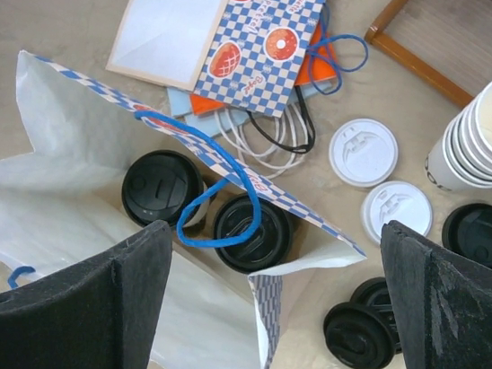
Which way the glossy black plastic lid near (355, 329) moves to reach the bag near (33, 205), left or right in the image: left.
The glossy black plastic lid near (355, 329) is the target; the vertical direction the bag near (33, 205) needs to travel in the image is down.
